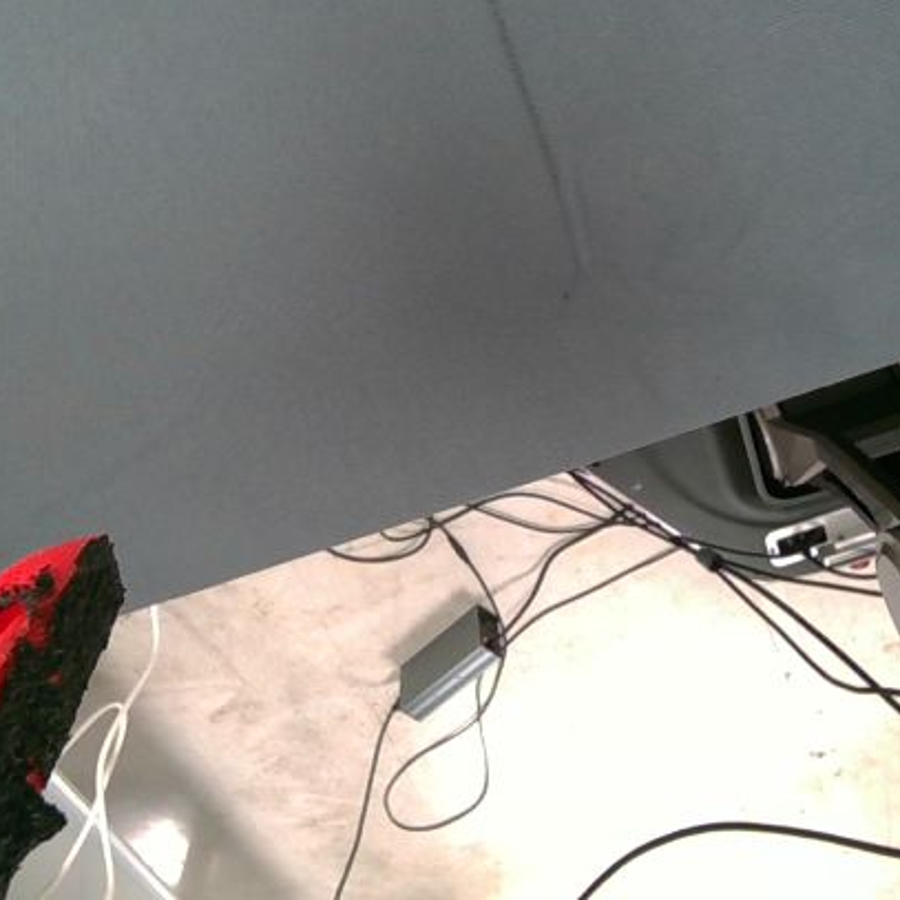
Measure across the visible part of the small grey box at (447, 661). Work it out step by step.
Actual size: about 10.3 cm
Edge pixels: (430, 641), (465, 684)
Size in the image = sqrt((465 - 430)^2 + (684 - 641)^2) = 55 px
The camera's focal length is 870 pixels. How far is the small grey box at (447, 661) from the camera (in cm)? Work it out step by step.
Distance = focal length * actual size / size in the image = 870 * 10.3 / 55 = 162.9 cm
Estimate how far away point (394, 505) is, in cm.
31.9
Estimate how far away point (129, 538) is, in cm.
31.9
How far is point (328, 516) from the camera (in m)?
0.320
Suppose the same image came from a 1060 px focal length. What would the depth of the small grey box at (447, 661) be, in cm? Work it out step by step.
Distance = focal length * actual size / size in the image = 1060 * 10.3 / 55 = 198.5 cm
